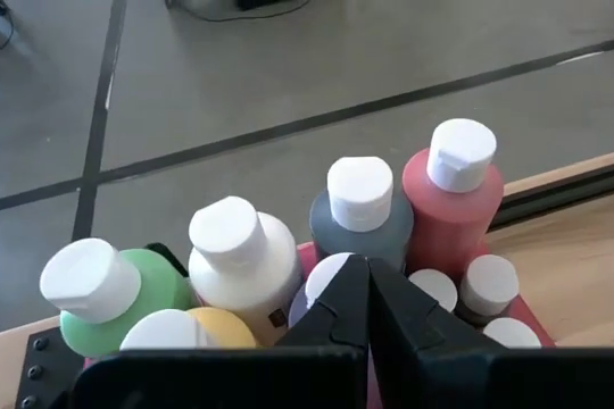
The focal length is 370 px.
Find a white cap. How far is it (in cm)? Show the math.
Pixel: (90, 277)
Endpoints: (57, 253), (123, 312)
Span in the image = √((123 − 57)² + (312 − 253)²) = 89 px
Actual span ≈ 3.3 cm
Distance = focal length × actual span ÷ span in the image = 370 × 3.3 ÷ 89 = 13.7 cm
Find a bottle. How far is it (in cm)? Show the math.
Pixel: (450, 176)
Endpoints: (409, 201), (500, 201)
Span in the image = 500 − 409 = 91 px
Actual span ≈ 4.4 cm
Distance = focal length × actual span ÷ span in the image = 370 × 4.4 ÷ 91 = 17.9 cm
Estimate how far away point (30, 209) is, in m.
1.50
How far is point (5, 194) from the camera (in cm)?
155.3
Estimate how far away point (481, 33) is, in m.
1.96
